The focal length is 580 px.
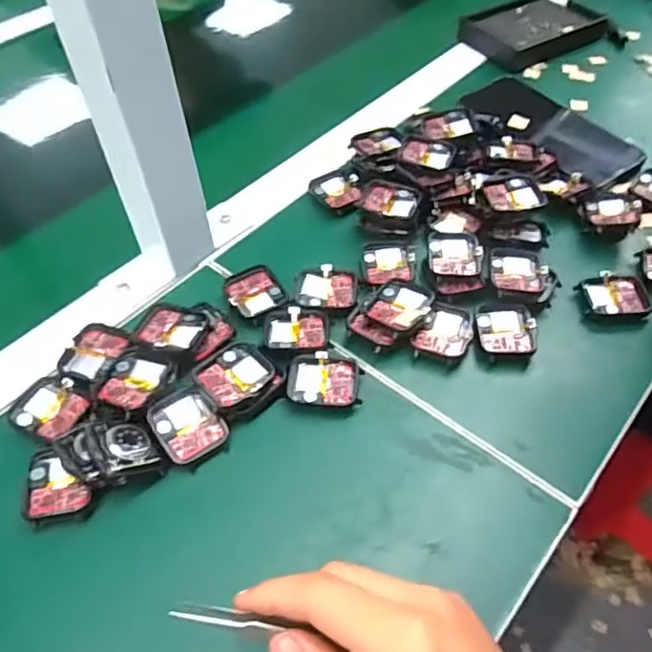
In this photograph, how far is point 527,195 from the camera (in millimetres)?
428

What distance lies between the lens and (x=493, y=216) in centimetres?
43.3

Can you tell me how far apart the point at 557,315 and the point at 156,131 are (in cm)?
28.4

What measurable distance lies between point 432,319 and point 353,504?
0.137 metres

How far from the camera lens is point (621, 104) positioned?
0.572 metres

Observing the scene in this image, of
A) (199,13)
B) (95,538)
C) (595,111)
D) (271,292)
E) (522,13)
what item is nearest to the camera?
(95,538)

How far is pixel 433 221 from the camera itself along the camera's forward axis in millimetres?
449

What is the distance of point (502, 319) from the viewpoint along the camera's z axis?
39.0cm

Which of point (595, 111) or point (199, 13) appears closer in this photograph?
point (595, 111)

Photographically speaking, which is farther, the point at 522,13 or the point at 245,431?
the point at 522,13

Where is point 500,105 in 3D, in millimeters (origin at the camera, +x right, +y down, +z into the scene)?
(165, -207, 553)

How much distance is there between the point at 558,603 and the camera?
0.938 m

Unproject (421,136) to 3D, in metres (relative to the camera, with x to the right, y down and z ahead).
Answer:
(0.077, -0.152, 0.475)

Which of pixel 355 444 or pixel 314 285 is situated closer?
pixel 355 444

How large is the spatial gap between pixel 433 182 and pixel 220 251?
0.172 meters

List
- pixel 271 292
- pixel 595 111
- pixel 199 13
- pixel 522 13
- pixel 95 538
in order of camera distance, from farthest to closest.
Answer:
1. pixel 199 13
2. pixel 522 13
3. pixel 595 111
4. pixel 271 292
5. pixel 95 538

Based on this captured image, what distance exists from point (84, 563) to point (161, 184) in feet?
0.737

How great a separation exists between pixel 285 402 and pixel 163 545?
0.104 metres

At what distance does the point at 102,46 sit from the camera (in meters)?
0.304

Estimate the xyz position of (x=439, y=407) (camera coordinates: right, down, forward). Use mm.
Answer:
(71, 51, 361)

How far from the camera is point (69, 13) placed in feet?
0.975

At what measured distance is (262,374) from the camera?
14.04 inches

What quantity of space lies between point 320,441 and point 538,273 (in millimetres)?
192
